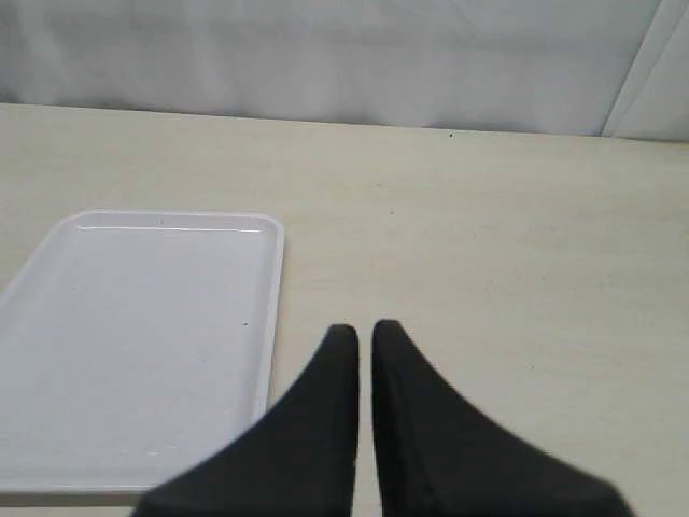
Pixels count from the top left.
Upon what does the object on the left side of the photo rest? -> A pale, wood-like tabletop
Does the white tray near (140, 345) fall at a range of less than 30 centimetres from the camera? Return a boolean. -> False
Along the optical axis, what's the offset from the spot at pixel (289, 264) to the spot at pixel (645, 164)? Reply in plain English. -> Behind the spot at pixel (289, 264), at a greater camera distance, sits the spot at pixel (645, 164), by 18.7 centimetres.
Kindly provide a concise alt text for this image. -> A dark two-fingered gripper is positioned above a light tabletop holding an empty white tray.
Depth difference? the spot at pixel (622, 275) vs. the spot at pixel (635, 429). Reply in plain English. -> Seen from the camera, the spot at pixel (622, 275) lies further off than the spot at pixel (635, 429) by about 12.6 centimetres.
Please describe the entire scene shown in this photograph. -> An empty white tray with rounded corners rests on the left side of a pale, wood-like tabletop, while the right side of the surface is bare. Two dark gripper fingers extend into view from the bottom edge, and a greyish-white, fabric-like backdrop stands behind the table.
Along the viewing direction, how far away is the spot at pixel (152, 291)? Reply in plain English. -> In this image, the depth of the spot at pixel (152, 291) is roughly 40.9 centimetres.
